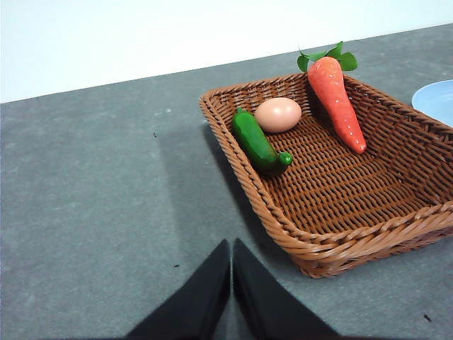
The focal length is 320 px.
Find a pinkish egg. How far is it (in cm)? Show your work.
Pixel: (277, 114)
Opposite edges: (269, 99), (288, 129)
Apparent size = √((288 − 269)² + (129 − 99)²) = 36 px
True size ≈ 4.4 cm
Depth = focal length × true size ÷ apparent size = 320 × 4.4 ÷ 36 = 39.1 cm
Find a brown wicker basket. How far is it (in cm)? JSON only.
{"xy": [368, 213], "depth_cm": 28.3}
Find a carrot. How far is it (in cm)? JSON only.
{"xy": [337, 99], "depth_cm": 37.9}
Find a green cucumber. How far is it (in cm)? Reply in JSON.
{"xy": [258, 142], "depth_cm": 35.0}
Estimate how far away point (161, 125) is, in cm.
49.9
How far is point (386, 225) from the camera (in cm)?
19.7
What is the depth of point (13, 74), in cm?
63.0
